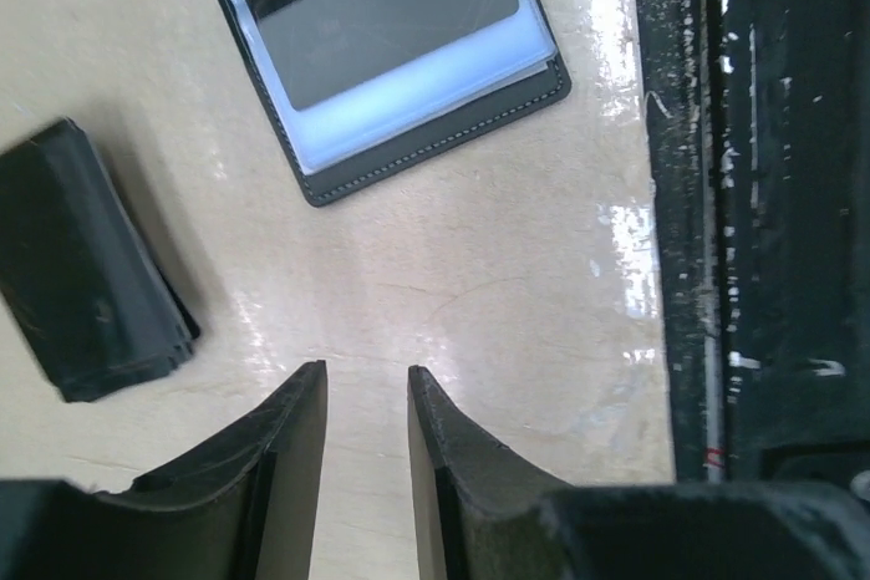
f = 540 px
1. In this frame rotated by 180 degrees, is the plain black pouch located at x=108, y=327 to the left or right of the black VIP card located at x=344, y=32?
Right
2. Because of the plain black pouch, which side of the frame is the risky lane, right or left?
Left
